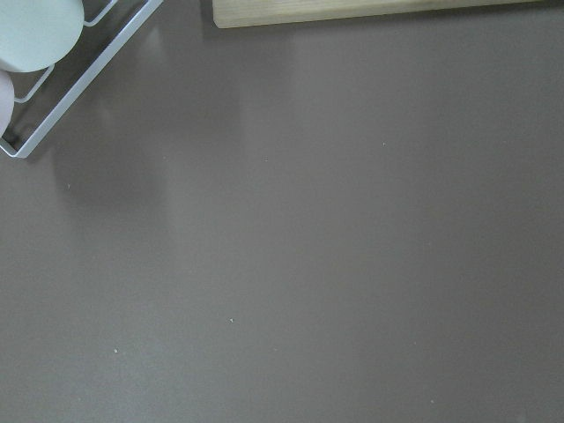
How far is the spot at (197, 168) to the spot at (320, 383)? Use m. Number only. 0.219
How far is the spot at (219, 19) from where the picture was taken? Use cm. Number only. 33.2
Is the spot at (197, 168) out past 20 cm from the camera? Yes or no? yes
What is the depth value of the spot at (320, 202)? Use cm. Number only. 35.4
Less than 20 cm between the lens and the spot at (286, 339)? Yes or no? no
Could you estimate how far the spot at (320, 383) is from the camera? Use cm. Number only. 36.5
